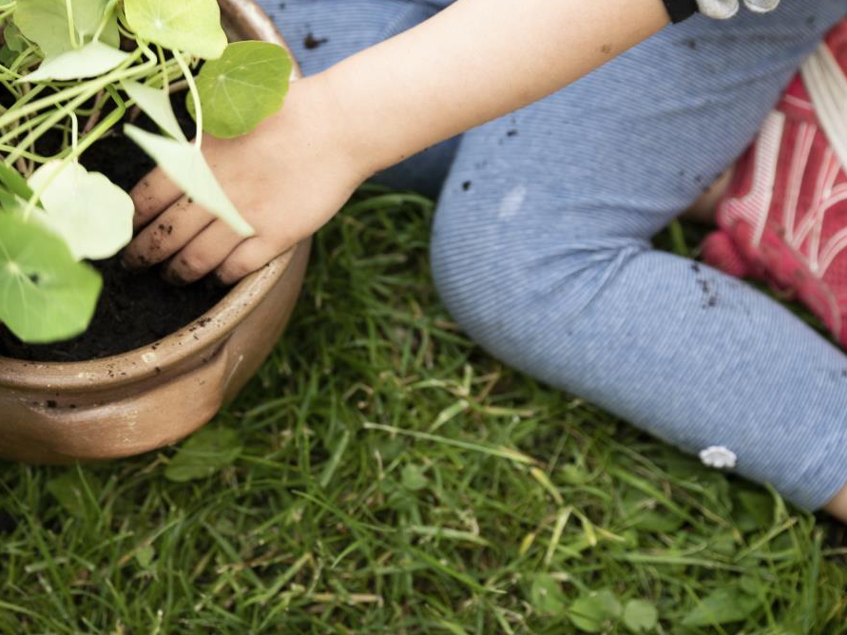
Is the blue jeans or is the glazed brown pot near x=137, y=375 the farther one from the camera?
blue jeans

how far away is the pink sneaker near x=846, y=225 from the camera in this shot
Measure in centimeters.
93.1

